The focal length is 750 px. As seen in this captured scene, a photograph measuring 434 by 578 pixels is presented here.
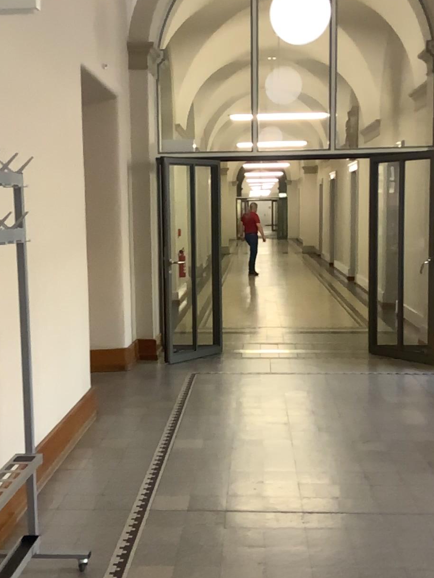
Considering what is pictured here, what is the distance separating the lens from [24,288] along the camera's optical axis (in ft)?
12.5

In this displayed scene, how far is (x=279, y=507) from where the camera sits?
3.96 m

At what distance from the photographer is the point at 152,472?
4.48 m

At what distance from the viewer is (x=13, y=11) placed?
10.2 ft

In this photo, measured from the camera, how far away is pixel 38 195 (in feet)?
14.6

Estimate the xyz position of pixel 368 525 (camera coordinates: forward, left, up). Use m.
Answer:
(3.71, -0.74, -1.16)

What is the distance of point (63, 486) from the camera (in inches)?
168

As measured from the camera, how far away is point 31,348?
430 centimetres

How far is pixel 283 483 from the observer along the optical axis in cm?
430

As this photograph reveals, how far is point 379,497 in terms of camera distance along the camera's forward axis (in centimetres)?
406
